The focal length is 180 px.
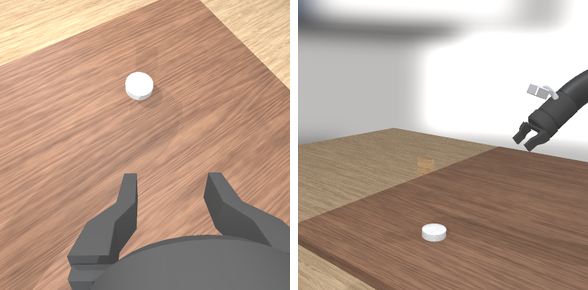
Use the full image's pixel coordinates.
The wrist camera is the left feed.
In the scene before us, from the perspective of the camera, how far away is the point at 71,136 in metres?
0.35

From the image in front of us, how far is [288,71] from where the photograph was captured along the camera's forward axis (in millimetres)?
1676

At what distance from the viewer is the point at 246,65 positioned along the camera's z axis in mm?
449

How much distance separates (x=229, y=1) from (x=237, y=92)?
6.995 feet

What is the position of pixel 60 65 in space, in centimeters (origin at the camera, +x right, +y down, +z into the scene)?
(-18.7, -17.4, 39.4)

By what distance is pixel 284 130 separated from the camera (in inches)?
15.83

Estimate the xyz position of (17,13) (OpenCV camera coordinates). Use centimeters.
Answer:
(-110.9, -114.5, 156.1)

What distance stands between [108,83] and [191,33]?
26.2 centimetres

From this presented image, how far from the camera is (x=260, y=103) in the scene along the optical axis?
418 millimetres

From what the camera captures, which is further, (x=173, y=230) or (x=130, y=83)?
(x=130, y=83)

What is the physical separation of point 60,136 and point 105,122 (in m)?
0.09

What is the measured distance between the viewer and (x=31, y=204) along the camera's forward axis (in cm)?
30.6

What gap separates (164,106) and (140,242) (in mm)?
270

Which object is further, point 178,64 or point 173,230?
point 178,64

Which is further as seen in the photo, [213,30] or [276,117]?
[213,30]

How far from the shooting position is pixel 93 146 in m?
0.35

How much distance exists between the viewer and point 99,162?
339mm
